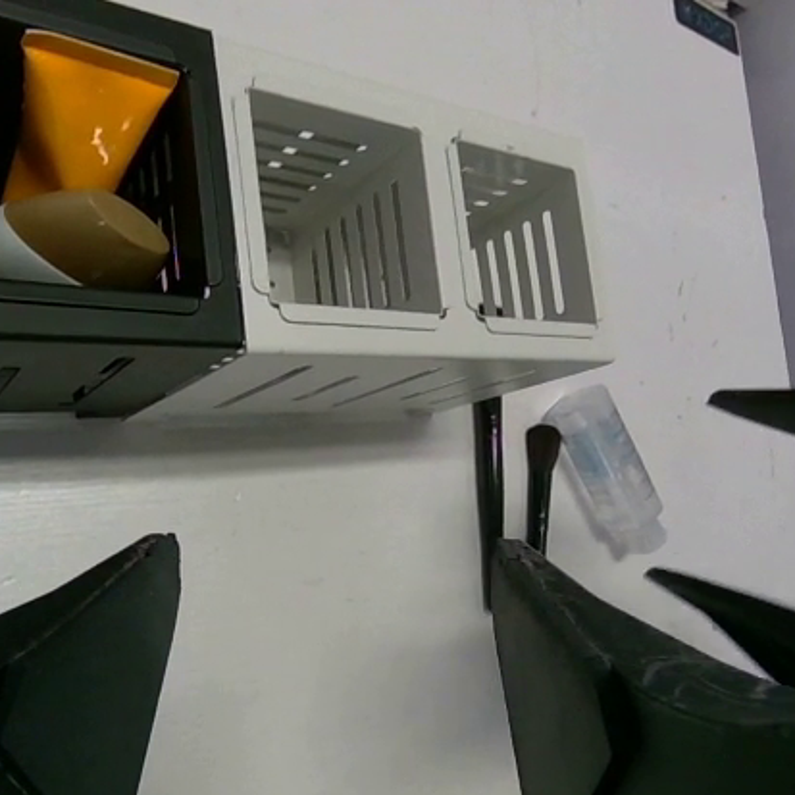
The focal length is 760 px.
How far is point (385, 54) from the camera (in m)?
0.463
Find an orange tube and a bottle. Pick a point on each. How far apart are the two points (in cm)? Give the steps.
Orange tube: at (93, 101), depth ≈ 22.9 cm
Bottle: at (615, 482), depth ≈ 49.3 cm
Gap in the image plane ≈ 27.6 cm
Depth gap = 49.3 - 22.9 = 26.4 cm
Straight-line distance = sqrt(gap in the image plane^2 + depth gap^2) = sqrt(27.6^2 + 26.4^2) = 38.2 cm
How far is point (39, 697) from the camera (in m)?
0.088
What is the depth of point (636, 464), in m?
0.498
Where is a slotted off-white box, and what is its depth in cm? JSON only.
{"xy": [418, 249], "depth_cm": 29.7}
